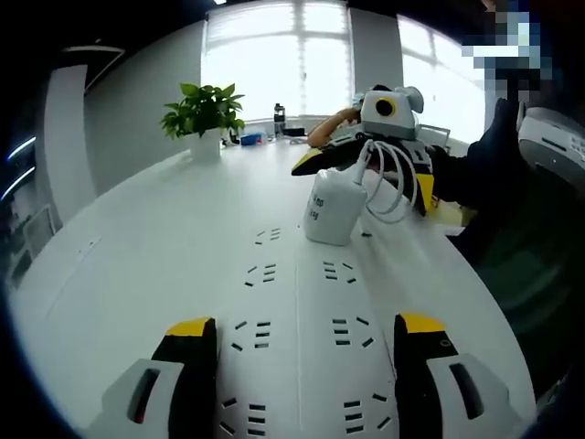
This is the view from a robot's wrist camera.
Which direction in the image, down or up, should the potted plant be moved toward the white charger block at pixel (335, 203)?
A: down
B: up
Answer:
A: down
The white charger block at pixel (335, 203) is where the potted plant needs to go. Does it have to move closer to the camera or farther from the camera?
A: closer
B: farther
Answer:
A: closer
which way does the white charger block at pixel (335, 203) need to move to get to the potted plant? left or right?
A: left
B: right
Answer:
A: left
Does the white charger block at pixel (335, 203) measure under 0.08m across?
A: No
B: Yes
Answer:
B: Yes
